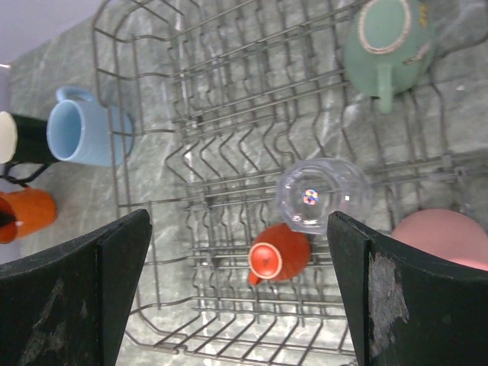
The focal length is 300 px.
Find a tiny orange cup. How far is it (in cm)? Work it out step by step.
Location: (278, 259)
Edge pixels: (248, 257), (309, 247)
Apparent span = √((309 - 248)² + (257 - 247)²) = 62 px
True span ≈ 6.9 cm
Depth = focal length × true span / apparent span = 300 × 6.9 / 62 = 33.4 cm
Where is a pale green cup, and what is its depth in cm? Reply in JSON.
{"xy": [385, 38], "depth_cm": 25.4}
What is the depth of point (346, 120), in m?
0.34
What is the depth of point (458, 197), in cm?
28.8
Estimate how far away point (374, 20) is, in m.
0.26
